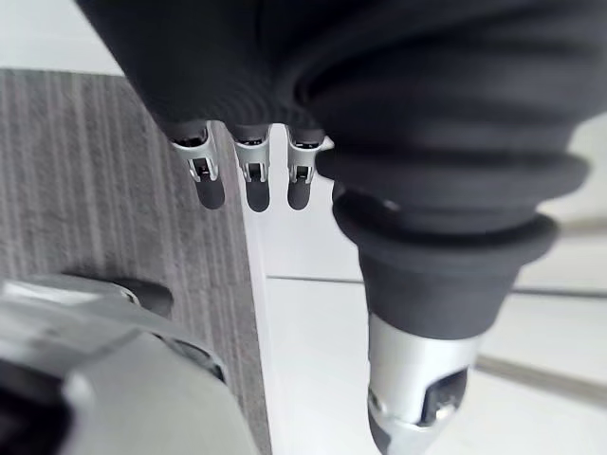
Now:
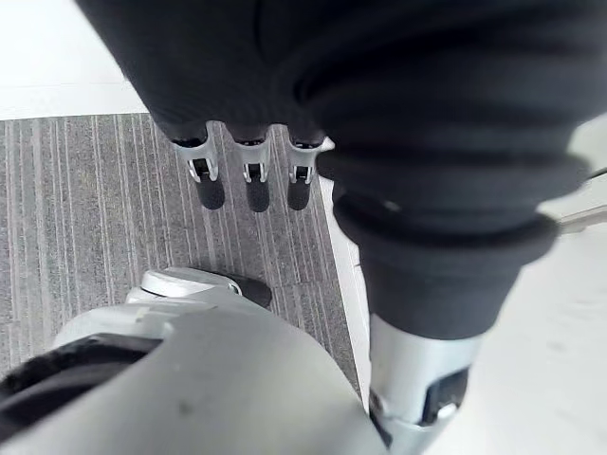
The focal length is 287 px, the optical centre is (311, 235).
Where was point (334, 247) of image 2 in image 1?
[249, 249]
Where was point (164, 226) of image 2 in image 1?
[32, 217]
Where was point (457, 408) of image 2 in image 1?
on the gripper
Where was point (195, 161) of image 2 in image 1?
on the gripper
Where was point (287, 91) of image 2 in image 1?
on the gripper
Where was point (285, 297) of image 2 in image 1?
[190, 303]
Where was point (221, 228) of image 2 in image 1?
[112, 223]
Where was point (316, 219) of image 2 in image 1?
[232, 217]
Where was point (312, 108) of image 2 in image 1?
on the gripper
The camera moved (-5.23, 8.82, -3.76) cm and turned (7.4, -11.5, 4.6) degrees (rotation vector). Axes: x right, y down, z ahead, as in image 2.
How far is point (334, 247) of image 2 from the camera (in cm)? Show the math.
In image 1: (249, 249)
Lens distortion: small
Without the rotation = (249, 249) rotated by (-7.4, 11.5, -4.6) degrees = (310, 289)
Disparity in y = 289 - 247 = 42 px
Pixels from centre = 289 - 235 = 54 px
Depth = (focal length * move down - pixels from centre * move ahead) / disparity = (287 * 8.82 - 54 * (-3.76)) / 42 = (2531.34 - (-203.04)) / 42 = 2734.38 / 42 = 65.1 cm
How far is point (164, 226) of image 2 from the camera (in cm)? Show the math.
In image 1: (32, 217)
Lens distortion: small
Without the rotation = (32, 217) rotated by (-7.4, 11.5, -4.6) degrees = (127, 271)
Disparity in y = 271 - 226 = 45 px
Pixels from centre = 271 - 235 = 36 px
Depth = (focal length * move down - pixels from centre * move ahead) / disparity = (287 * 8.82 - 36 * (-3.76)) / 45 = (2531.34 - (-135.36)) / 45 = 2666.7 / 45 = 59.3 cm
